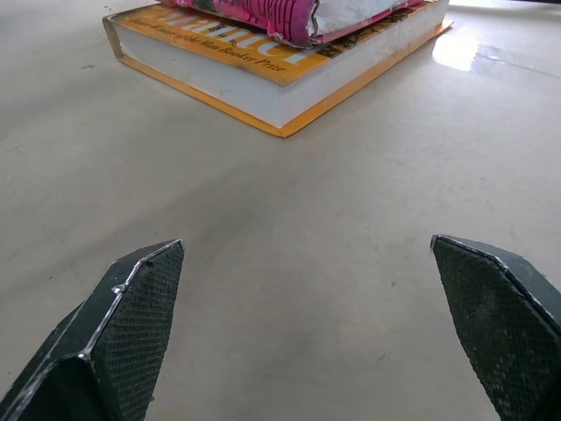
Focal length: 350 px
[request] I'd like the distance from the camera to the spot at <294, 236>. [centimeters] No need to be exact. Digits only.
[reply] 14
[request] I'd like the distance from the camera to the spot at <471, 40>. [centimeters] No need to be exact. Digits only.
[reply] 28
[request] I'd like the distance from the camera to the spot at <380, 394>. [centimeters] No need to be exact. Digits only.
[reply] 9
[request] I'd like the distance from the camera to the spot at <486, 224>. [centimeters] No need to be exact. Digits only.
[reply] 14
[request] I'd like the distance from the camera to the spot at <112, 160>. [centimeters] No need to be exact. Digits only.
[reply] 17
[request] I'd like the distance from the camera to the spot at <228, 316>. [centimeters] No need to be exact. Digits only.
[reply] 11
